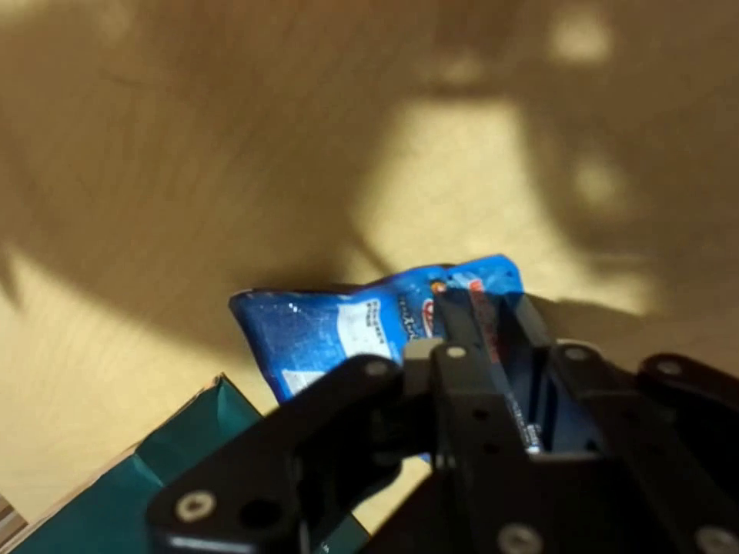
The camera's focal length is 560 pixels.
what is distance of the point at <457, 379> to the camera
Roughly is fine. It's about 0.12 metres away.
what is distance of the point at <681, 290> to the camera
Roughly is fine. It's about 0.14 metres away.
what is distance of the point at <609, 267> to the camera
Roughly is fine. It's about 0.15 metres away.
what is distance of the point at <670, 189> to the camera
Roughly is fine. It's about 0.13 metres away.
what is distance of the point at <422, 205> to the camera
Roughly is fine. It's about 0.17 metres away.
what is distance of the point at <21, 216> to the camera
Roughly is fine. It's about 0.30 metres away.
